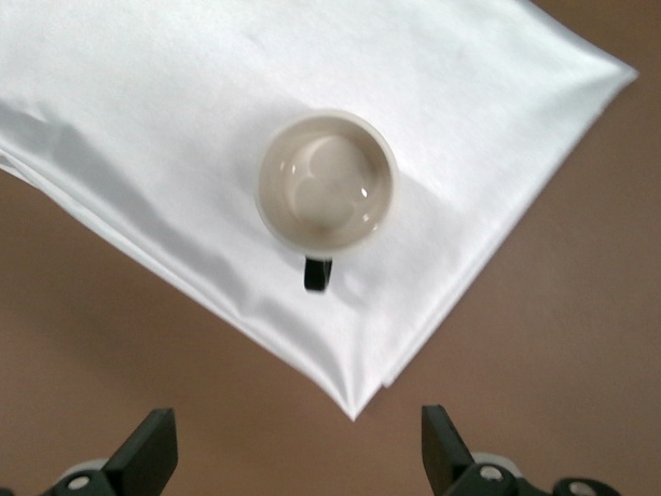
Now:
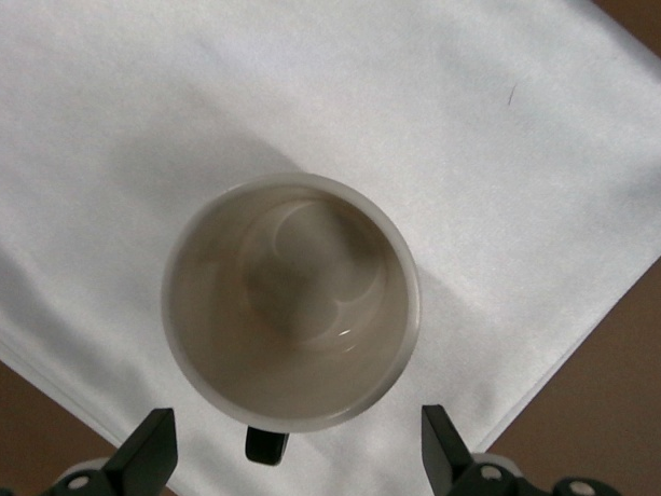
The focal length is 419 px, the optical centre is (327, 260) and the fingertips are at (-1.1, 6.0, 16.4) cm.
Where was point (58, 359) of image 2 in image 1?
[175, 256]
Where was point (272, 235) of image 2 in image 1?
[307, 162]
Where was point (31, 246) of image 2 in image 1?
[150, 184]
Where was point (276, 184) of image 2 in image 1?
[311, 122]
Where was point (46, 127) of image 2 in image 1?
[152, 104]
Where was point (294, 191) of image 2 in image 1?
[321, 129]
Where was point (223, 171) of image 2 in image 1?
[272, 122]
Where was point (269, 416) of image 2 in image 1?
[319, 250]
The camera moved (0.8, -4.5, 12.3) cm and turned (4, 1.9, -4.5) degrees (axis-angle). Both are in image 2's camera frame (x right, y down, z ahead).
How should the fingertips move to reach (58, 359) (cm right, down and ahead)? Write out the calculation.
Match in image 1: (175, 256)
Lens distortion: small
Without the rotation = (175, 256) rotated by (-4, -1.9, 4.5) degrees = (159, 273)
Disparity in x = 159 - 58 = 101 px
Pixels from centre = 159 - 327 = -168 px
Depth = (focal length · move right - pixels from centre · move ahead) / disparity = (419 · 0.8 - (-168) · 12.3) / 101 = (335.2 - (-2066.4)) / 101 = 2401.6 / 101 = 23.8 cm
Right of the camera = (x - centre x) · depth / focal length = (58 - 327) · 23.8 / 419 = -15.3 cm
Down from the camera = (y - centre y) · depth / focal length = (359 - 260) · 23.8 / 419 = 5.6 cm
From the fingertips = (right, down, depth) - fingertips = (-15.3, 5.6, 23.8) - (-1.1, 6.0, 16.4) = (-14.2, -0.4, 7.4) cm
Between the fingers? no
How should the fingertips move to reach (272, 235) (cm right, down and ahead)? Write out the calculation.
Match in image 1: (307, 162)
Lens distortion: small
Without the rotation = (307, 162) rotated by (-4, -1.9, 4.5) degrees = (300, 190)
Disparity in y = 190 - 235 = -45 px
Pixels from centre = 190 - 260 = -70 px
Depth = (focal length · move down - pixels from centre · move ahead) / disparity = (419 · (-4.5) - (-70) · 12.3) / (-45) = (-1885.5 - (-861)) / (-45) = -1024.5 / (-45) = 22.8 cm
Right of the camera = (x - centre x) · depth / focal length = (272 - 327) · 22.8 / 419 = -3.0 cm
Down from the camera = (y - centre y) · depth / focal length = (235 - 260) · 22.8 / 419 = -1.4 cm
From the fingertips = (right, down, depth) - fingertips = (-3.0, -1.4, 22.8) - (-1.1, 6.0, 16.4) = (-1.9, -7.4, 6.4) cm
Between the fingers? no
